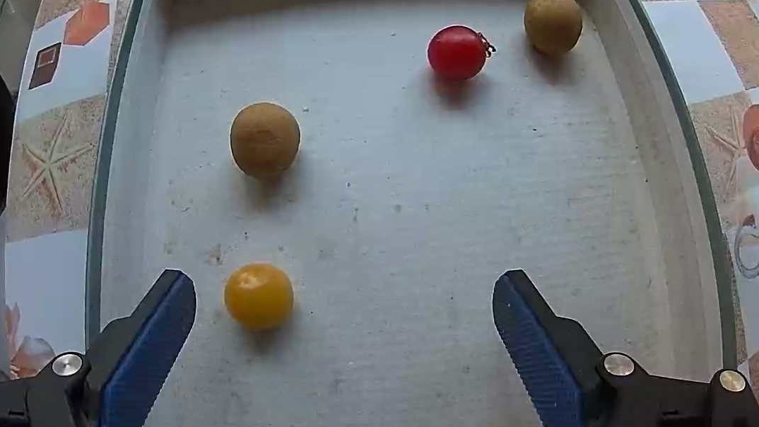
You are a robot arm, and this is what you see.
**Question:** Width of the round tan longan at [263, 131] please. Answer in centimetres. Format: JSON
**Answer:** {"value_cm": 2.3}

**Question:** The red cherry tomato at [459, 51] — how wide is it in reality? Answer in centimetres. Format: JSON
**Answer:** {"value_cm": 2.1}

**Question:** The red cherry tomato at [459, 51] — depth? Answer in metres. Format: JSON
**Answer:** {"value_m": 0.153}

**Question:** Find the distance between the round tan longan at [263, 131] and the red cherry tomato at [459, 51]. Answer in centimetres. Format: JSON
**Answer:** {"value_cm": 7.6}

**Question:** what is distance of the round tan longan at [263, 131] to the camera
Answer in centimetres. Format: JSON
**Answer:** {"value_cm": 14.0}

